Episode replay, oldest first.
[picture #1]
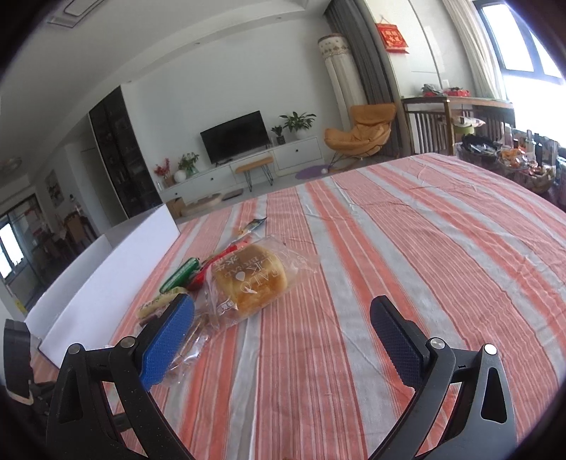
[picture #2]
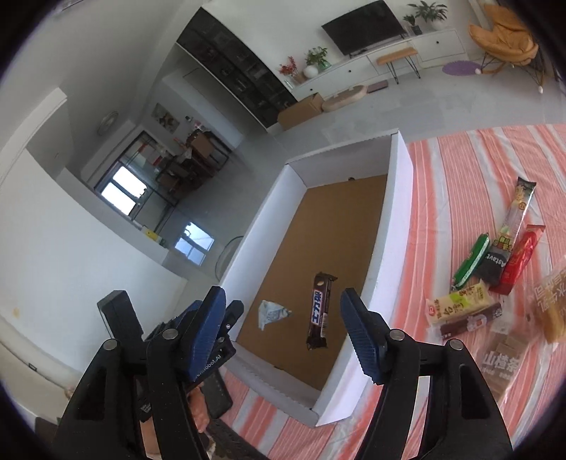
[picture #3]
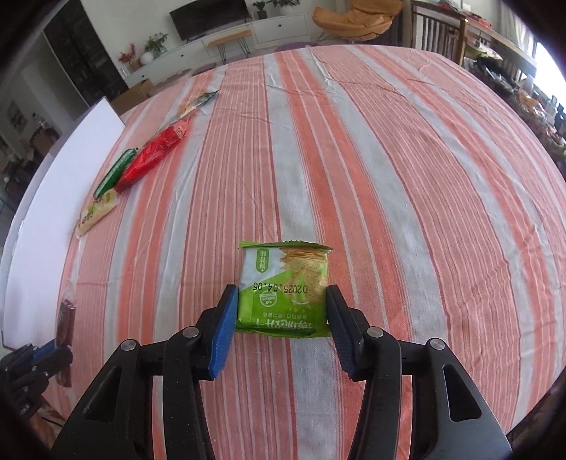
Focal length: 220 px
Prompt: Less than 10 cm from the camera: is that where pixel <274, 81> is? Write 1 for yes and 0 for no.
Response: 0

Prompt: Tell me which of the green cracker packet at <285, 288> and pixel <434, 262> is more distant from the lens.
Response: pixel <434, 262>

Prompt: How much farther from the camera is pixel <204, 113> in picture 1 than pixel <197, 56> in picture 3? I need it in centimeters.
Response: 72.2 cm

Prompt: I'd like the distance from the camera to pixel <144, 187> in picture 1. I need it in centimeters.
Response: 279.7 cm

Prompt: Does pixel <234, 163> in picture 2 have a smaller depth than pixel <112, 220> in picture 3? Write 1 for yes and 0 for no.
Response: 0

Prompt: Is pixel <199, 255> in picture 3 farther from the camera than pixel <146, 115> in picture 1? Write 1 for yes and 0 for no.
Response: 0

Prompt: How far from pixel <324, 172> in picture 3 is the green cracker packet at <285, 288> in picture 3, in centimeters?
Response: 11.5 cm

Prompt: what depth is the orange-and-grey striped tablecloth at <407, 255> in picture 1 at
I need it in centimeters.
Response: 24.7 cm

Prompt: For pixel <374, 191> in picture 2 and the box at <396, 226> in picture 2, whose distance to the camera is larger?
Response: pixel <374, 191> in picture 2

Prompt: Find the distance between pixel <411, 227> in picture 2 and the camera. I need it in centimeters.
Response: 32.2 cm

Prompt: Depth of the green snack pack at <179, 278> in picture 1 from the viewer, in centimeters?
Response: 33.9 cm

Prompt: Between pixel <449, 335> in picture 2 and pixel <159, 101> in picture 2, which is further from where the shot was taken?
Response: pixel <159, 101> in picture 2

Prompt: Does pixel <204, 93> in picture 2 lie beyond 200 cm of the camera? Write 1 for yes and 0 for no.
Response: 1

